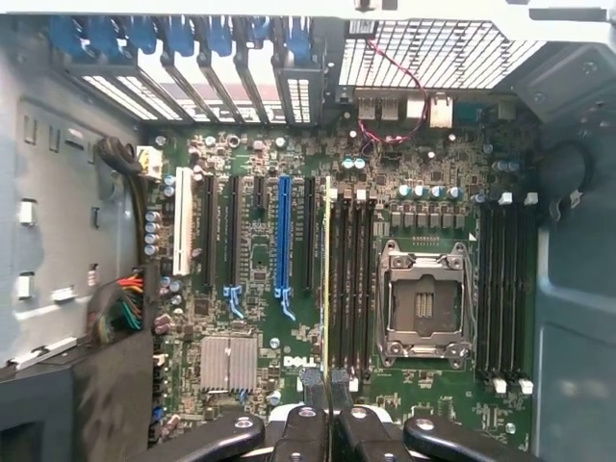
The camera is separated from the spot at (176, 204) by 304 millimetres.
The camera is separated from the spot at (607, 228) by 243 millimetres.
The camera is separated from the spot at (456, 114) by 307 millimetres.
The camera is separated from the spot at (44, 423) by 188 millimetres.
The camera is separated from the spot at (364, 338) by 311 millimetres.
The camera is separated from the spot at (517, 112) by 305 millimetres.
